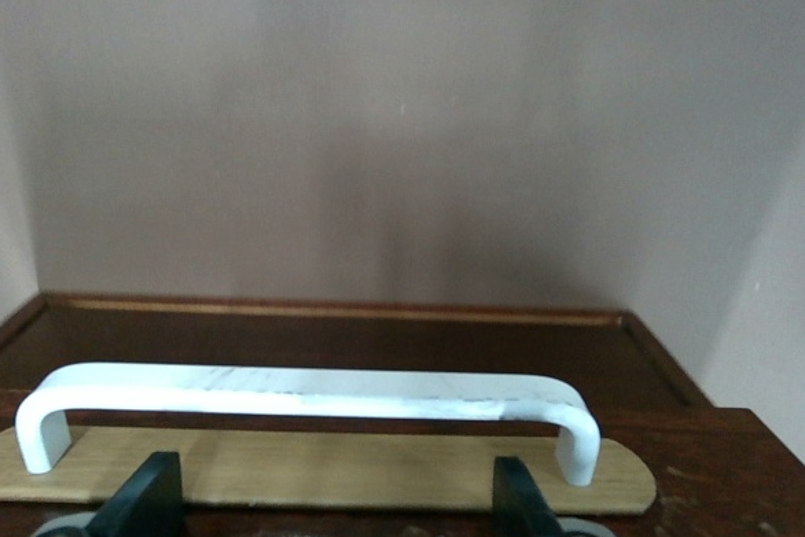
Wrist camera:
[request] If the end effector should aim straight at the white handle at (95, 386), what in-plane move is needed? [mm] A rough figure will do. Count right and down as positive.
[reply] (-64, -36)
